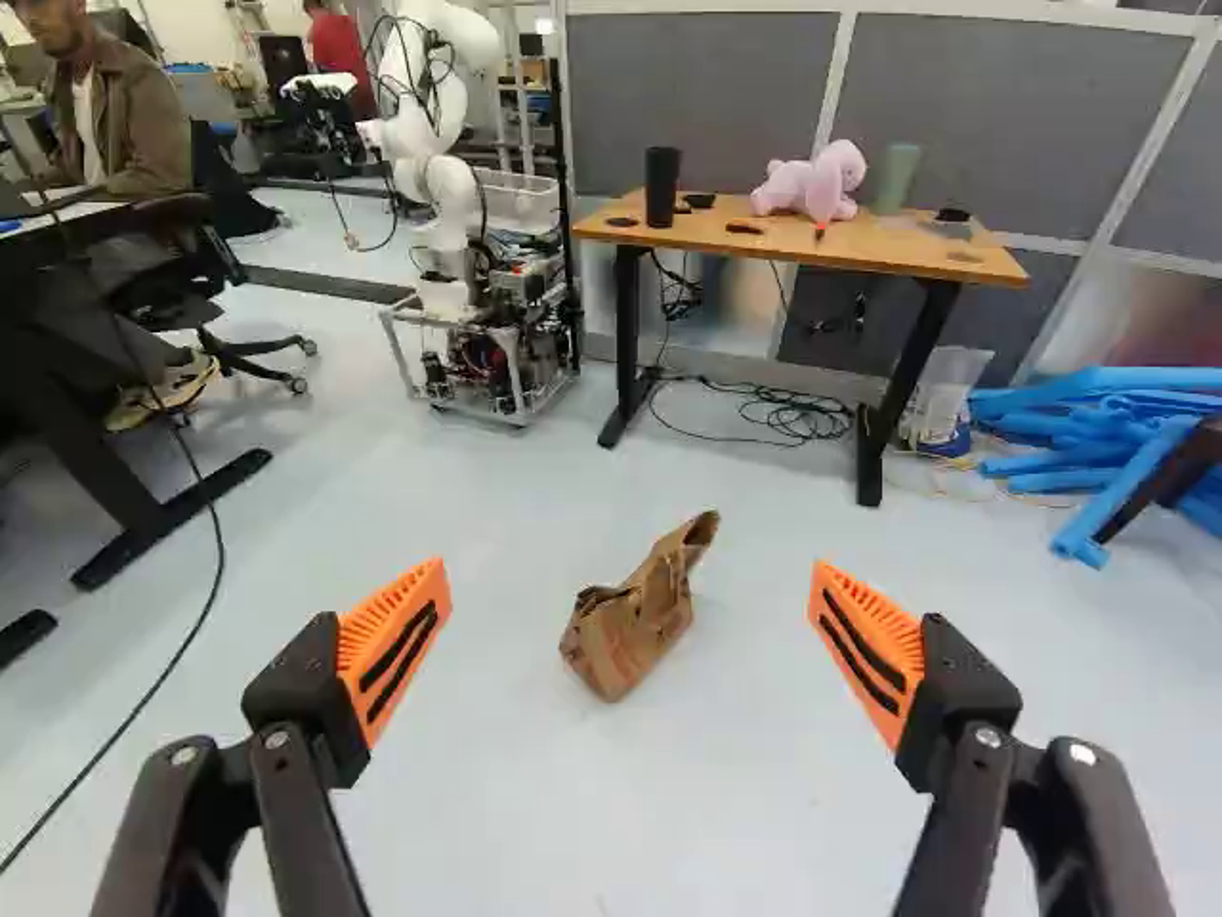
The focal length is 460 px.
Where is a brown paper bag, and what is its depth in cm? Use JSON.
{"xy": [621, 629], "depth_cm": 84.9}
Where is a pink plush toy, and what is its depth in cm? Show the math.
Pixel: (812, 190)
Endpoints: (766, 181), (862, 181)
Size in pixels = 862 - 766 = 96 px
Actual size ~ 24.5 cm
Depth = focal length * actual size / size in pixels = 460 * 24.5 / 96 = 117.4 cm
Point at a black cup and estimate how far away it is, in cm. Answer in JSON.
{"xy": [663, 161], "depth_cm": 101.7}
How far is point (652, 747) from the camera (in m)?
0.903
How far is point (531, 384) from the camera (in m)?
1.588
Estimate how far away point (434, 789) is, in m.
0.851
